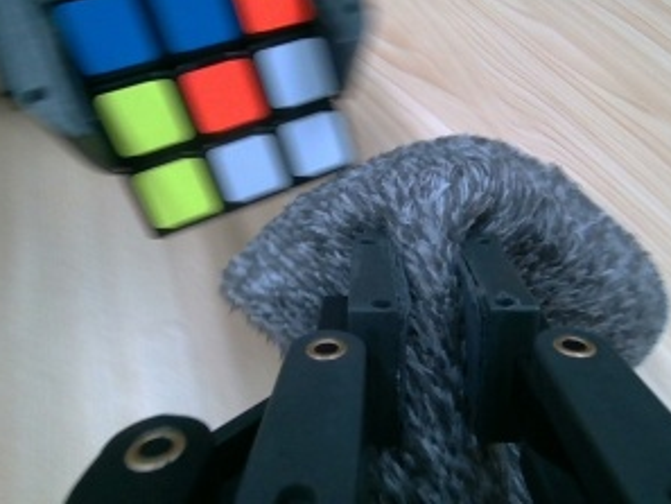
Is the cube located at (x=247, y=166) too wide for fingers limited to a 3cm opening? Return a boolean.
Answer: False
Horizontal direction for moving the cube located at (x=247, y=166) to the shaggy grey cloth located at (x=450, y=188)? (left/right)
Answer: Right.
